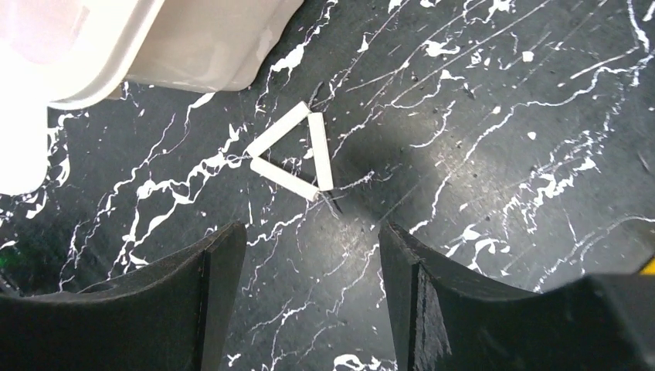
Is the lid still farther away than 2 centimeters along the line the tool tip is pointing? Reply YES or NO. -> YES
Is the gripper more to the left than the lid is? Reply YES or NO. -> NO
